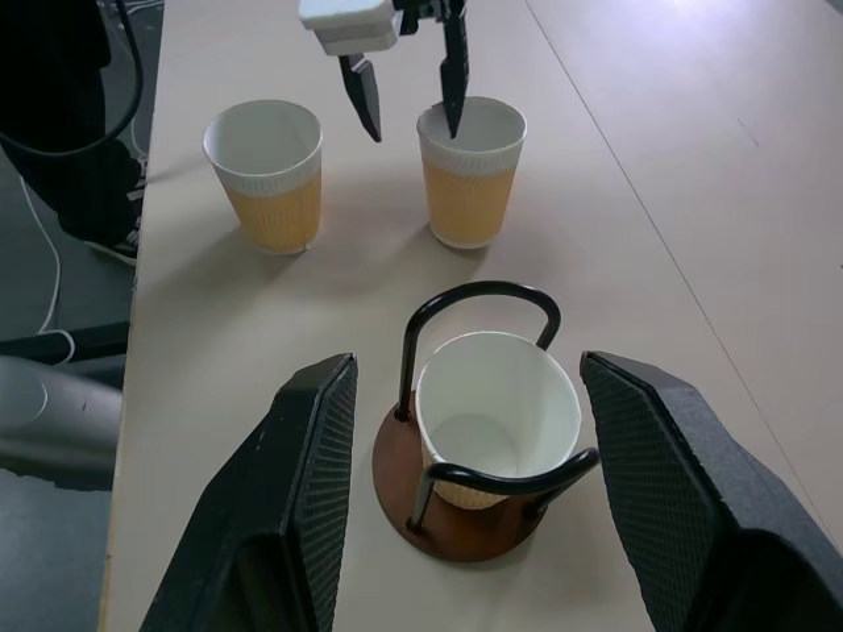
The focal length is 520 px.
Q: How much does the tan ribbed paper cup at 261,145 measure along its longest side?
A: around 9.9cm
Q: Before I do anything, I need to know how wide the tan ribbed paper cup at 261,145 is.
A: roughly 6.3cm
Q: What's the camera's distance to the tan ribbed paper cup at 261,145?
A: The tan ribbed paper cup at 261,145 sits about 35.2cm away.
